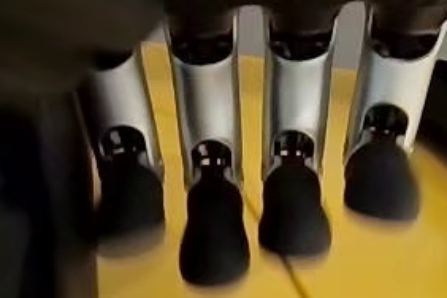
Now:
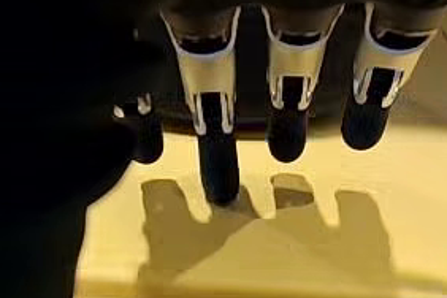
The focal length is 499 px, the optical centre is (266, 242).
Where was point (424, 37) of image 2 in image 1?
on the gripper
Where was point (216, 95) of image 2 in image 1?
moved
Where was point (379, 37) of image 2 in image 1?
on the gripper
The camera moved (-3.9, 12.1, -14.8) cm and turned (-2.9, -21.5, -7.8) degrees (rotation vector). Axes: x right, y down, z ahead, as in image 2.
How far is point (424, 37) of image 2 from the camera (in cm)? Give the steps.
Match in image 1: it moves with the camera, so can't triangulate
Depth ~ 11.6 cm
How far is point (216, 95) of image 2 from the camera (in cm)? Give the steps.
Match in image 1: it moved, so can't triangulate
Depth ~ 13.9 cm
